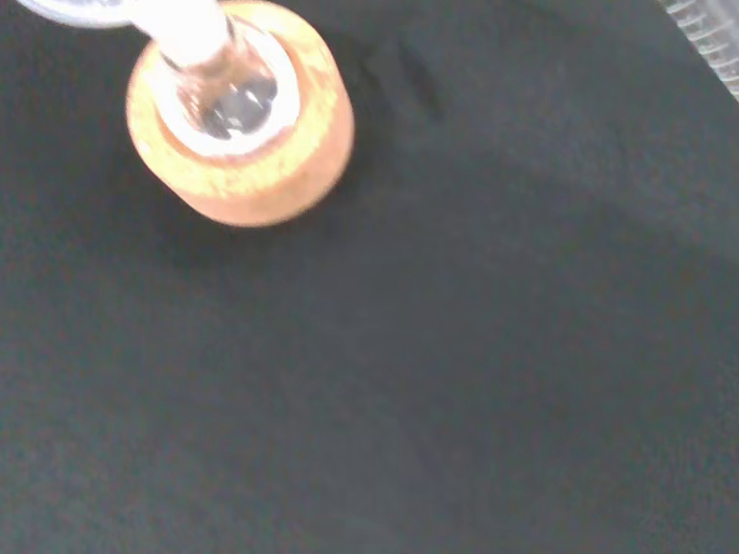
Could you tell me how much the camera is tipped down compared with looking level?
73°

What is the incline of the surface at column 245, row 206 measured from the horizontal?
86°

